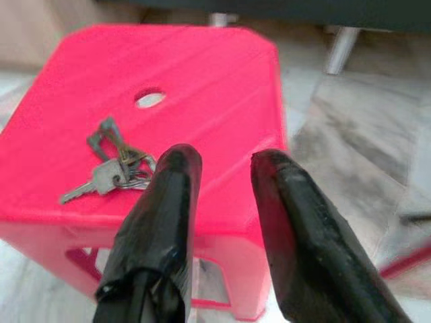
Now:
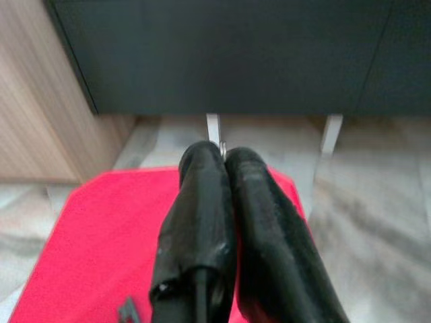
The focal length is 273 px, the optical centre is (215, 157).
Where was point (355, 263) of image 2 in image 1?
[333, 173]
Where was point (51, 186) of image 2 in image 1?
hidden
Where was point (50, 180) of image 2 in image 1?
hidden
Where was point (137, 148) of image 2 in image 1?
hidden
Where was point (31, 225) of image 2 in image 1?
hidden
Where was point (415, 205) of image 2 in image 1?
[405, 130]
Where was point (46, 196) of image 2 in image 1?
hidden
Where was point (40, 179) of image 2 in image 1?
[42, 67]
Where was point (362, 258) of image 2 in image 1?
[341, 169]
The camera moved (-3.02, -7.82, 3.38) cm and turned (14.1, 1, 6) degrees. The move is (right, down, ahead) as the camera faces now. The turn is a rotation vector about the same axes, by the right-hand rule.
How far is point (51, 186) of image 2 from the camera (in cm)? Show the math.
Match in image 1: hidden, so can't triangulate
Depth: about 93.9 cm
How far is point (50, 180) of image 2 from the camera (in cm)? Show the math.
Match in image 1: hidden, so can't triangulate
Depth: about 84.3 cm
